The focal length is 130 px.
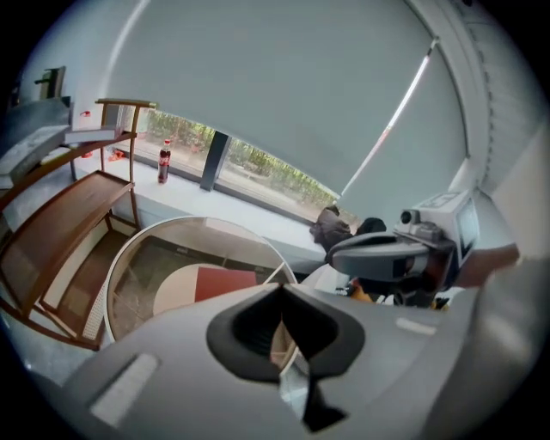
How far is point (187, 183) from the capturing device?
2.270 ft

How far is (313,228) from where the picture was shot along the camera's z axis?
3.236ft

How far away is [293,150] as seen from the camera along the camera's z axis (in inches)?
25.14

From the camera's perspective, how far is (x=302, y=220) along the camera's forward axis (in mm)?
1049

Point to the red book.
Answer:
(225, 282)

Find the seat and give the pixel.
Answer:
(174, 294)

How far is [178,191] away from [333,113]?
36.59 inches

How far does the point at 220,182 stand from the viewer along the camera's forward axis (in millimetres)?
792

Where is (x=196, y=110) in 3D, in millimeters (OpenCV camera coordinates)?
(-394, -524, 442)

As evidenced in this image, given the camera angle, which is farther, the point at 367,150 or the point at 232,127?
the point at 367,150

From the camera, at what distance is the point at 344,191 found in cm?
84.5

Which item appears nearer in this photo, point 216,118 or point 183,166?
point 216,118

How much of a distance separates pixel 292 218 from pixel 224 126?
2.515ft

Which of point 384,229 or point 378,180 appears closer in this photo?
point 378,180

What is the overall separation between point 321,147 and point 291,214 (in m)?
0.524

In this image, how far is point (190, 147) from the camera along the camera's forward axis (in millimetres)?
680

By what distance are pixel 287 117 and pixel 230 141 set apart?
1.172 feet

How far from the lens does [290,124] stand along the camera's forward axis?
0.554m

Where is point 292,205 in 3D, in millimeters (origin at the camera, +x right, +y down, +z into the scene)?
(112, -120, 1066)
